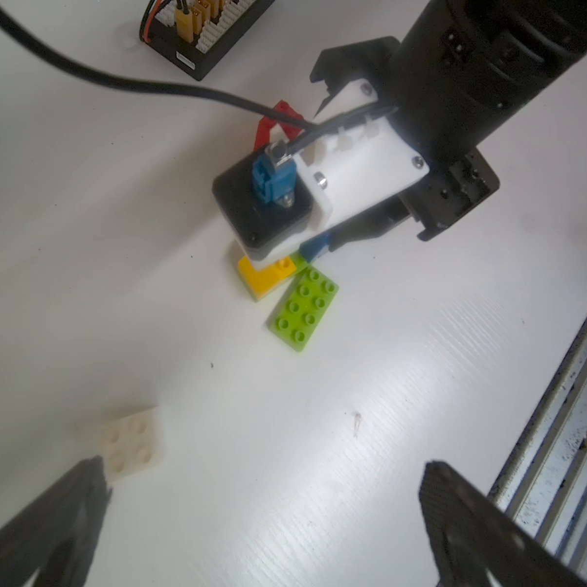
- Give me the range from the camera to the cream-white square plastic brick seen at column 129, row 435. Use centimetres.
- About 19.9 centimetres
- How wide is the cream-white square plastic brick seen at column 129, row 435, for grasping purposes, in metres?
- About 0.033 metres
